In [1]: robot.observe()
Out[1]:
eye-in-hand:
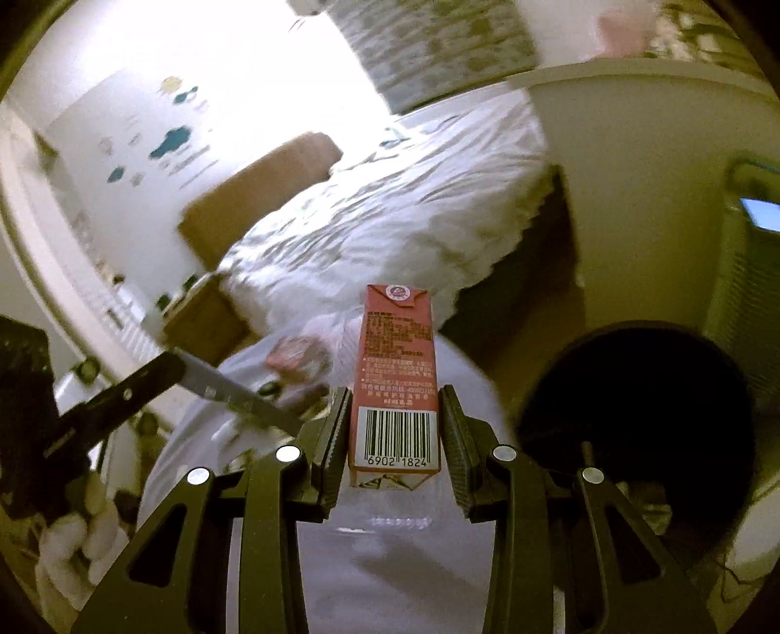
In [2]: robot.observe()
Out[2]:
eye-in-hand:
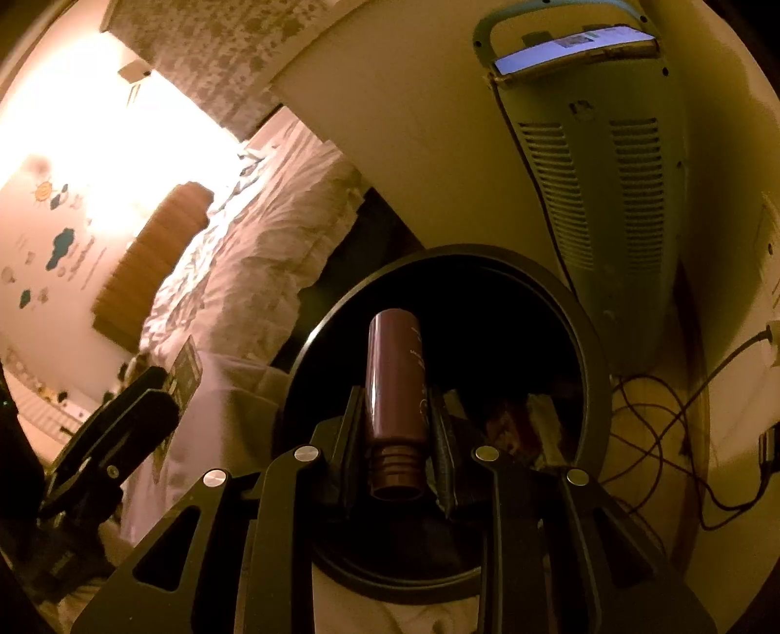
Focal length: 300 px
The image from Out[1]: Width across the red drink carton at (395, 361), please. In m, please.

Around 0.033 m, I'd say.

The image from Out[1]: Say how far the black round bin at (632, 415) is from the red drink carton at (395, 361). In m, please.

That's roughly 0.380 m.

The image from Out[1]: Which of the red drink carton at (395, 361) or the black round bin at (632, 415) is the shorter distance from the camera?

The red drink carton is nearer the lens.

